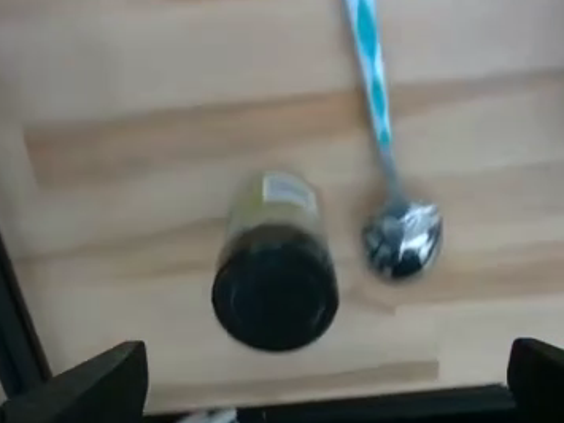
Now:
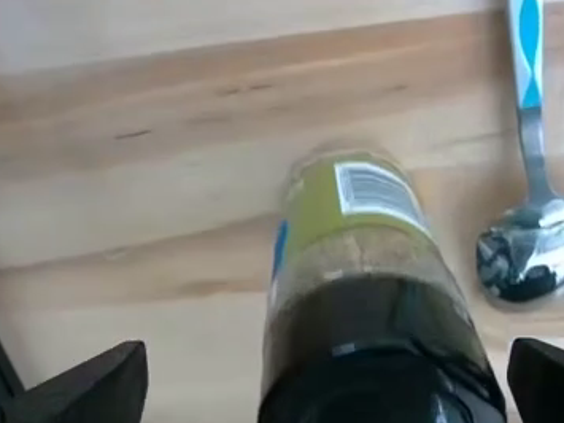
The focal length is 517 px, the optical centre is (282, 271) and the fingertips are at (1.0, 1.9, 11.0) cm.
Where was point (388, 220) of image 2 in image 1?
[290, 202]
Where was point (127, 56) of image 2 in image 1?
[134, 112]
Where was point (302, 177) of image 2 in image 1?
[246, 186]
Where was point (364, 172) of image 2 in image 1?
[280, 179]
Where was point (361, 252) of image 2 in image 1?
[271, 216]
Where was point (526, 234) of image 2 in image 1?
[396, 227]
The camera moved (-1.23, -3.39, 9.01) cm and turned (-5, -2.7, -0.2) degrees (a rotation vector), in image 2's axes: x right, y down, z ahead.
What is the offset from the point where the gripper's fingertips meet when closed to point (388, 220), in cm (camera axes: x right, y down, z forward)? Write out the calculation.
In image 1: (290, 202)
Lens distortion: small
Corrected for the turn = (290, 202) rotated by (5, 2.7, 0.2) degrees = (315, 155)
Parallax in x = 315 - 388 = -73 px
Pixels from centre = 315 - 282 = 33 px
Depth = (focal length × move right - pixels from centre × move ahead) / parallax = (517 × (-1.23) - 33 × 9.01) / (-73) = (-635.91 - 297.33) / (-73) = -933.24 / (-73) = 12.8 cm
Right of the camera = (x - centre x) × depth / focal length = (388 - 282) × 12.8 / 517 = 2.6 cm
Down from the camera = (y - centre y) × depth / focal length = (220 - 271) × 12.8 / 517 = -1.3 cm
From the fingertips = (right, down, depth) - fingertips = (2.6, -1.3, 12.8) - (1.0, 1.9, 11.0) = (1.6, -3.2, 1.8) cm
Would the fingertips close on that exact spot? no
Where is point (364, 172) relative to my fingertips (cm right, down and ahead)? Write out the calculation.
In image 1: (280, 179)
Lens distortion: small
Corrected for the turn = (280, 179) rotated by (5, 2.7, 0.2) degrees = (305, 132)
Parallax in x = 305 - 364 = -59 px
Pixels from centre = 305 - 282 = 23 px
Depth = (focal length × move right - pixels from centre × move ahead) / parallax = (517 × (-1.23) - 23 × 9.01) / (-59) = (-635.91 - 207.23) / (-59) = -843.14 / (-59) = 14.3 cm
Right of the camera = (x - centre x) × depth / focal length = (364 - 282) × 14.3 / 517 = 2.3 cm
Down from the camera = (y - centre y) × depth / focal length = (172 - 271) × 14.3 / 517 = -2.7 cm
From the fingertips = (right, down, depth) - fingertips = (2.3, -2.7, 14.3) - (1.0, 1.9, 11.0) = (1.3, -4.6, 3.3) cm
Would the fingertips close on that exact spot? no
